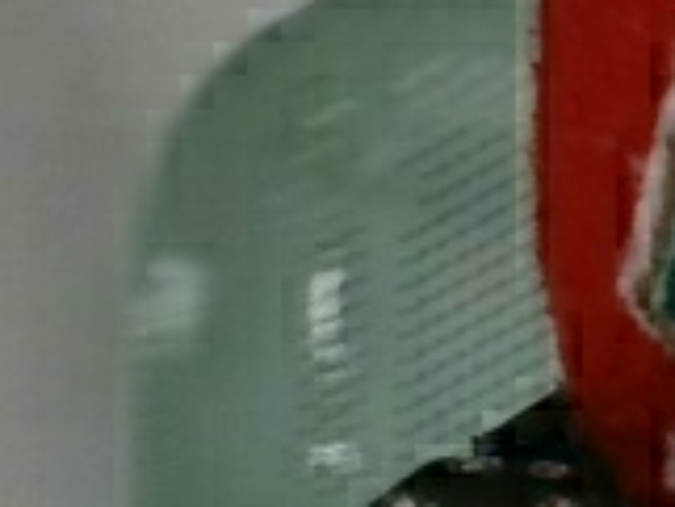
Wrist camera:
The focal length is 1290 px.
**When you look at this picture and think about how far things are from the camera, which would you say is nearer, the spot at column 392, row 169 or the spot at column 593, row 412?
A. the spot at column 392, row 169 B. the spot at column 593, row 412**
B

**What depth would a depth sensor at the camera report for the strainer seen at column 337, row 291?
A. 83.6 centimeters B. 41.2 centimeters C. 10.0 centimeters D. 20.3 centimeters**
B

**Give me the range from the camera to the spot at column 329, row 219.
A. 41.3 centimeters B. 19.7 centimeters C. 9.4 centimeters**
A

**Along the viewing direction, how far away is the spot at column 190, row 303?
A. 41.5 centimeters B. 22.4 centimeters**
A

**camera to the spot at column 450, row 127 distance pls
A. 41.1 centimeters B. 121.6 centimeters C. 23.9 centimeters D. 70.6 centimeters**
A

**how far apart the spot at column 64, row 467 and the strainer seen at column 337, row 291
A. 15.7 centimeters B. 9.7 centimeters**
B

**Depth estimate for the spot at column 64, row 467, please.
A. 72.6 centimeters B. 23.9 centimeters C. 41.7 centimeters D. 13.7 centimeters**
C

